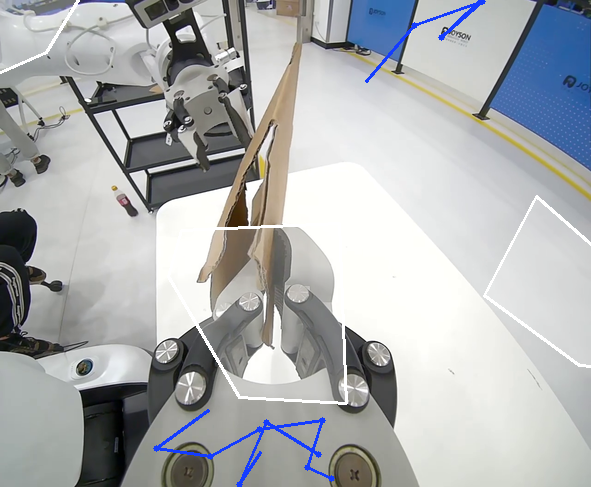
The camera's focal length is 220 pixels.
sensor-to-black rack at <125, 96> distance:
957 mm.
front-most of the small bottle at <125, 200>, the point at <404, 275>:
The point at <404, 275>.
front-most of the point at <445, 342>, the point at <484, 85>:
The point at <445, 342>.
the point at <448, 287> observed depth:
419 mm.
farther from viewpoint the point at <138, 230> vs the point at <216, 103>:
The point at <138, 230>.
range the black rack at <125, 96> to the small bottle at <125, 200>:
686 mm.
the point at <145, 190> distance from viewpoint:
1615 mm.
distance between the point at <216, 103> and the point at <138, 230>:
1470 mm.
